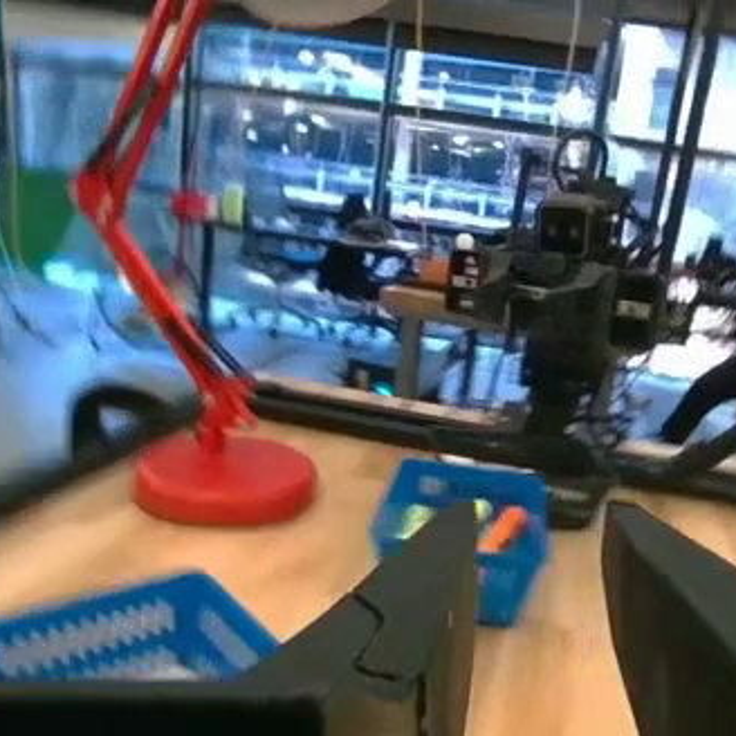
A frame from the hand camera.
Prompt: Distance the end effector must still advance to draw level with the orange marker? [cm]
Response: 38.1 centimetres

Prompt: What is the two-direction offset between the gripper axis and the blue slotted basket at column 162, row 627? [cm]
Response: 16.9 centimetres left; 17.0 centimetres down

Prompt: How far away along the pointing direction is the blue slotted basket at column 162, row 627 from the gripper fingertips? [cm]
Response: 20.7 centimetres

